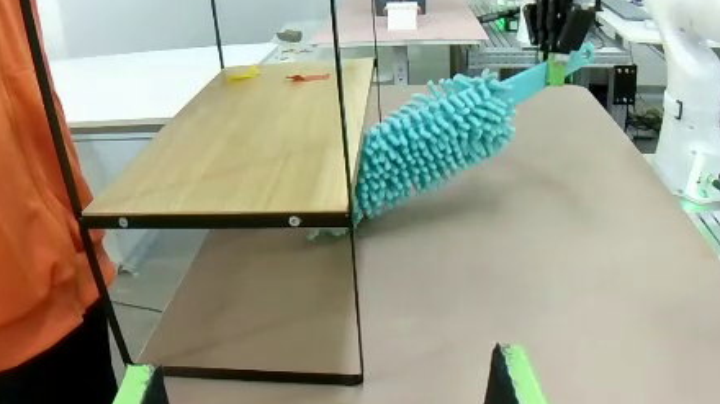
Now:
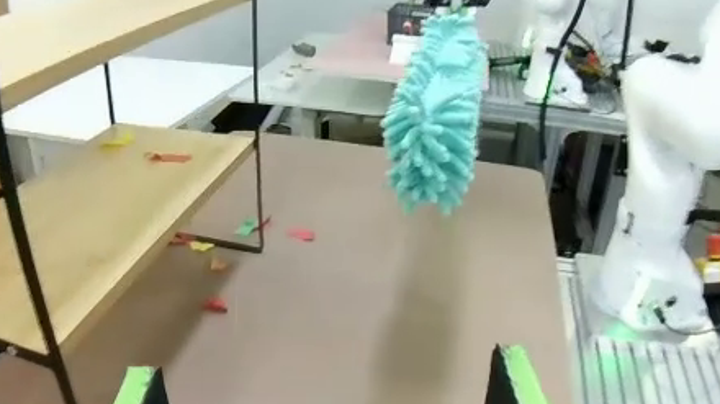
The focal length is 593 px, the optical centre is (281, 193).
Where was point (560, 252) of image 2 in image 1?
hidden
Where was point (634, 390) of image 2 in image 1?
[719, 248]
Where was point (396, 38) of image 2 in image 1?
[390, 6]
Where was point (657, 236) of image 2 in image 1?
[703, 117]
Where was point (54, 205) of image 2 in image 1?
[227, 121]
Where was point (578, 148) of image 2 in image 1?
hidden
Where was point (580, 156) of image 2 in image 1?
hidden
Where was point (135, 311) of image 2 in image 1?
[293, 236]
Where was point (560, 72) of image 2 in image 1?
hidden
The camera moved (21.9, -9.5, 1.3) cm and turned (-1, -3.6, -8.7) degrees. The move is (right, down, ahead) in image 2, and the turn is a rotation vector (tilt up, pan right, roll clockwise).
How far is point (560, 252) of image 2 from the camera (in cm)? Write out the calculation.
Match in image 1: hidden, so can't triangulate
Depth ≈ 196.9 cm
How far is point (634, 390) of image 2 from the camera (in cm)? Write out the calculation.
Match in image 1: (719, 248)
Lens distortion: too large to triangulate
Depth ≈ 69.6 cm
